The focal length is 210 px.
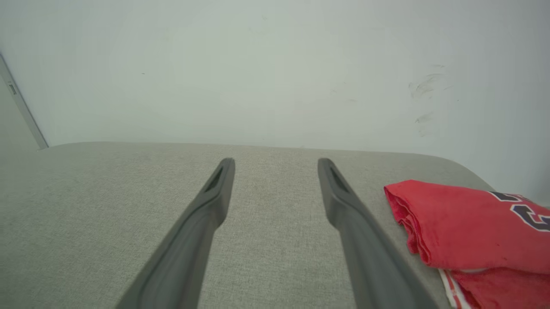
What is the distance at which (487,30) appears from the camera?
0.49m

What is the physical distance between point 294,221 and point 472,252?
187mm

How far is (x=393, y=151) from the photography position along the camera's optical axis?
2.141 ft

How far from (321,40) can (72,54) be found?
841 mm

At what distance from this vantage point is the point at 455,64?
529 mm

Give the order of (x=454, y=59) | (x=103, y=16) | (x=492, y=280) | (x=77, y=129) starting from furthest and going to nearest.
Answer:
(x=77, y=129), (x=103, y=16), (x=454, y=59), (x=492, y=280)

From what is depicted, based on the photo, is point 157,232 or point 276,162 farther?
point 276,162

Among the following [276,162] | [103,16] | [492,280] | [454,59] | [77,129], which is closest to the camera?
[492,280]

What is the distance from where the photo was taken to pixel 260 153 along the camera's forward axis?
1.536ft

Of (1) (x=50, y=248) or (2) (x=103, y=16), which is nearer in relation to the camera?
(1) (x=50, y=248)

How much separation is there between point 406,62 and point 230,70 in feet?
1.61

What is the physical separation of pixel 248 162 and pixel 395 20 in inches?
20.08

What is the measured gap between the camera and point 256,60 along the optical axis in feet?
2.01

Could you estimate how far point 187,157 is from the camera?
46.0 cm

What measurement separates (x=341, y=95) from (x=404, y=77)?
170 millimetres

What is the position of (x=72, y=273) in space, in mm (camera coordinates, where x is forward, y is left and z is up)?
(220, 224, -135)

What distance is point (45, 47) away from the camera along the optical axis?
70.1 centimetres

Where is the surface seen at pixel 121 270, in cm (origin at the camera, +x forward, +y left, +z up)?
(22.3, 16.7, -13.0)

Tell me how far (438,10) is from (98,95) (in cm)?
108.4

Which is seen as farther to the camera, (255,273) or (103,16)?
(103,16)

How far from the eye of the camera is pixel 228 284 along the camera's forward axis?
20.8 centimetres

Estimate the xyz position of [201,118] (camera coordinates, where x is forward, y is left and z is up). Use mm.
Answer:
(711, 244, 115)

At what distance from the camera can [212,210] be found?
77 mm
